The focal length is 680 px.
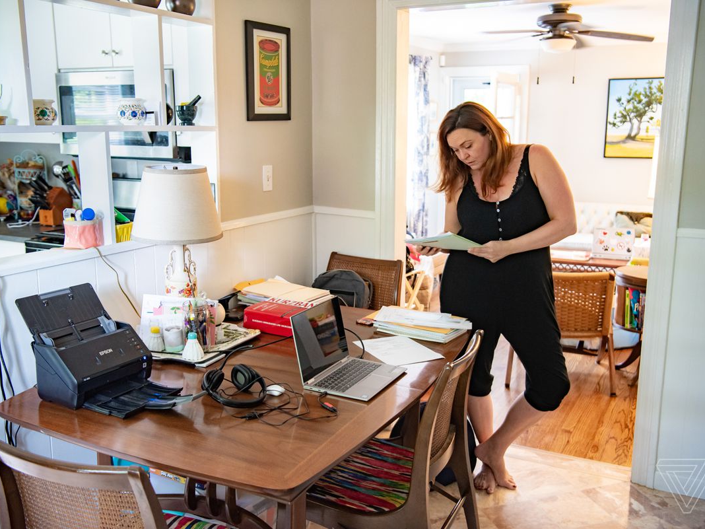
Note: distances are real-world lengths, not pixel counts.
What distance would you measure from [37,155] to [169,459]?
3077mm

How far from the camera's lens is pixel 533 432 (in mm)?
3493

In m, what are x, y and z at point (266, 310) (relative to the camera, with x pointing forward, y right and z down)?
(2.47, -0.32, 0.17)

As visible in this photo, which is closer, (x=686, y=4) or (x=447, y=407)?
(x=447, y=407)

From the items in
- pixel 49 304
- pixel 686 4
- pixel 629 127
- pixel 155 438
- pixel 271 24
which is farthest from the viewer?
pixel 629 127

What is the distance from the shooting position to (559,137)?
7.86 meters

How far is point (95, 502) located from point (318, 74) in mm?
2582

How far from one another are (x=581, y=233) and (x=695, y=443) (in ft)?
16.4

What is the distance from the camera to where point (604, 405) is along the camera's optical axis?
394 centimetres

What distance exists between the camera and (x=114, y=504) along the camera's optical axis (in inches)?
50.5

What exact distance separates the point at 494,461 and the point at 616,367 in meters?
2.10

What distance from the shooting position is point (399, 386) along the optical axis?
6.43 ft

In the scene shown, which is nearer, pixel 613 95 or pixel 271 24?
pixel 271 24

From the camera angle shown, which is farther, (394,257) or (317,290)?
(394,257)

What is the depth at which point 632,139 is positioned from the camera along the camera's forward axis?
751cm

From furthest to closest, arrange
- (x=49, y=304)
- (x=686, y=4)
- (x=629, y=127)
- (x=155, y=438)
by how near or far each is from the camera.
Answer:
(x=629, y=127) → (x=686, y=4) → (x=49, y=304) → (x=155, y=438)

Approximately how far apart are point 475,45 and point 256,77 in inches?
216

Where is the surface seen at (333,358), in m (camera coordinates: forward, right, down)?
(2.08, -0.06, 0.29)

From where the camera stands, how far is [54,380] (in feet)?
5.80

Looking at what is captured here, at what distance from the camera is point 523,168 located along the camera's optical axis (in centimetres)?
249

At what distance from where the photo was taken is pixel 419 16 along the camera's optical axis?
5.77 m

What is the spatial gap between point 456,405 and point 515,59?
6.62 meters

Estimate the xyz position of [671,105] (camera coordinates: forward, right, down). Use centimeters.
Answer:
(260, 122, -61)
